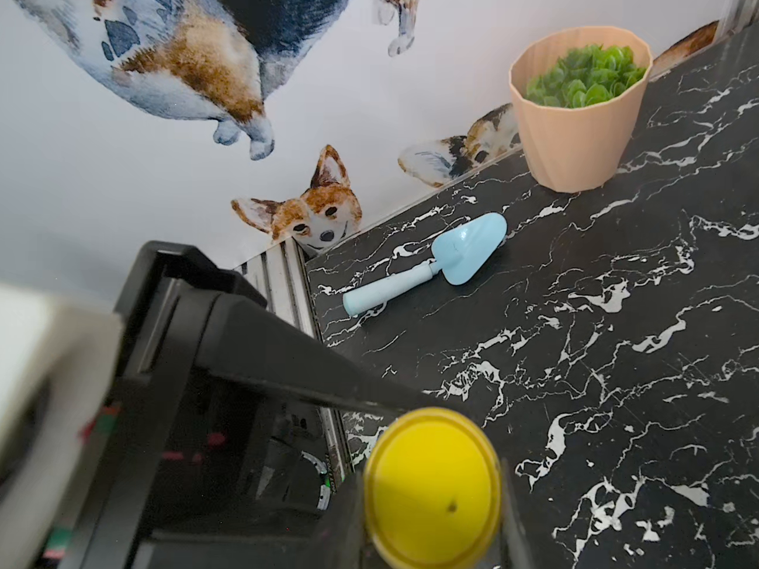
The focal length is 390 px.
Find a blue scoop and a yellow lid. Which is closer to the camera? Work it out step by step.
Blue scoop: at (467, 244), depth ≈ 43.8 cm
Yellow lid: at (432, 475), depth ≈ 8.7 cm
Comparison: 8.7 < 43.8
Closer: yellow lid
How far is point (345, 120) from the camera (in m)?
0.463
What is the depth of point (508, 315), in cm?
39.8
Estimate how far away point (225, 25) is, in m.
0.362
